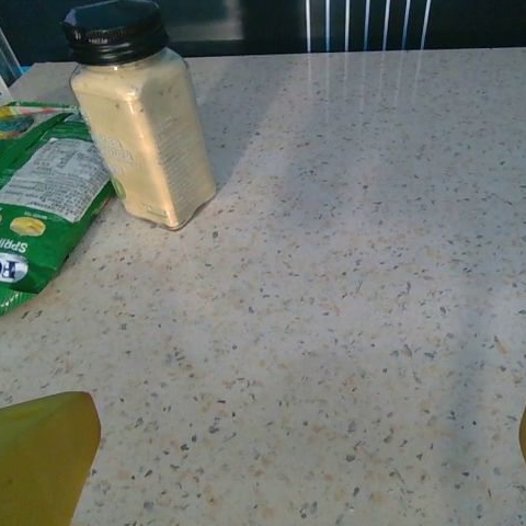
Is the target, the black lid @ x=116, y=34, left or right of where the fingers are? left
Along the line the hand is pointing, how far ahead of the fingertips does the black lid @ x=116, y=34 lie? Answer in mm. ~128 millimetres
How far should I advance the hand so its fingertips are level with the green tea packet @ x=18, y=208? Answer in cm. ~14.8 centimetres
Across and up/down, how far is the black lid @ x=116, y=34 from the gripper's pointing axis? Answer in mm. left by 80 millimetres, then up by 77 millimetres
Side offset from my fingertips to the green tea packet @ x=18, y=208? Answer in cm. left by 15.8 centimetres
